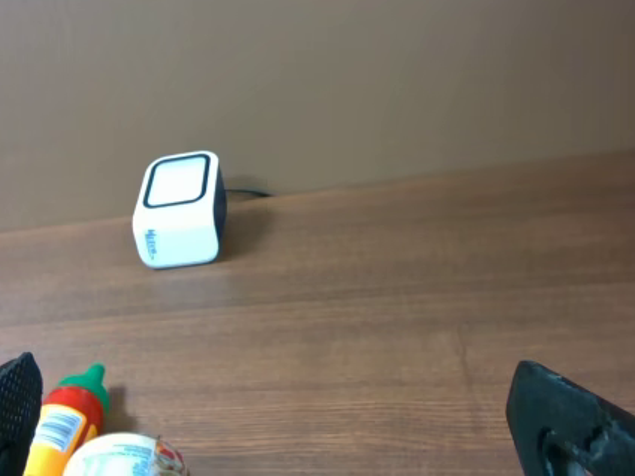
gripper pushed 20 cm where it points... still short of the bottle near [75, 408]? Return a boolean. false
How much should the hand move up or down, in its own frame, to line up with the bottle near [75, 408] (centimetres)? down by 17.4
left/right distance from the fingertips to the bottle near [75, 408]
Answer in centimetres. left by 12.8
